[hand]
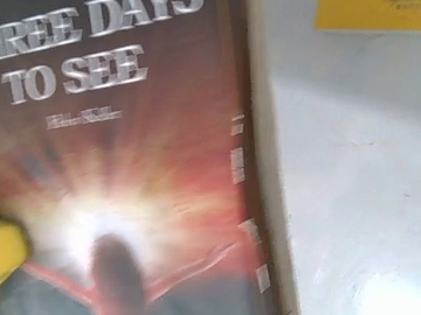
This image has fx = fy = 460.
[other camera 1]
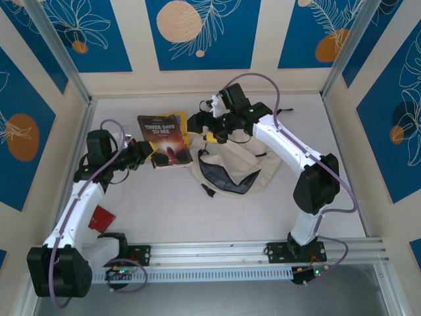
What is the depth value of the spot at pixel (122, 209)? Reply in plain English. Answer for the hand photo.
The spot at pixel (122, 209) appears at a camera distance of 16.9 cm.

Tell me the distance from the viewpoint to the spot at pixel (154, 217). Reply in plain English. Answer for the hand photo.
The spot at pixel (154, 217) is at a depth of 16.4 cm.

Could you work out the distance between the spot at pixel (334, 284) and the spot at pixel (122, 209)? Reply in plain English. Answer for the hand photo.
The direct distance between the spot at pixel (334, 284) and the spot at pixel (122, 209) works out to 22.4 cm.

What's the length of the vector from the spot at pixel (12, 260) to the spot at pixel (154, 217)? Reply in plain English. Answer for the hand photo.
The estimated distance from the spot at pixel (154, 217) to the spot at pixel (12, 260) is 7.2 cm.

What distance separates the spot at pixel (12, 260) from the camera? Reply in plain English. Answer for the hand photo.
In camera coordinates, the spot at pixel (12, 260) has a depth of 18.9 cm.

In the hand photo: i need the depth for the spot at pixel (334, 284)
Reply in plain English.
The estimated depth of the spot at pixel (334, 284) from the camera is 33.9 cm.

